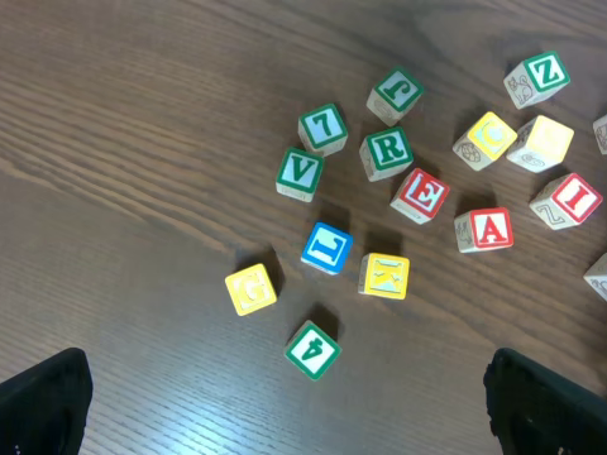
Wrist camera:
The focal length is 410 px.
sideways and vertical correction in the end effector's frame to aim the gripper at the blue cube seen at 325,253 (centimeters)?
Right 3.0 cm / down 7.7 cm
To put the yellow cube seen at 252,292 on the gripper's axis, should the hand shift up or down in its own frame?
Down
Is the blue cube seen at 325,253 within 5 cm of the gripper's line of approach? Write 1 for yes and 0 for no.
0
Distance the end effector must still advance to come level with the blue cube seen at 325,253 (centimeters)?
19.2 cm
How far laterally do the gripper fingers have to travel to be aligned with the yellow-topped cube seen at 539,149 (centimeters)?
Right 19.5 cm
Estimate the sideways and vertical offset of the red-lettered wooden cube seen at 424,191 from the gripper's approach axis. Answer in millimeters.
Right 105 mm / down 39 mm
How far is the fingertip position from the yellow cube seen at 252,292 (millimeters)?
204 mm
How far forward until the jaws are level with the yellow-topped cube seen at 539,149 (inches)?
9.3 in
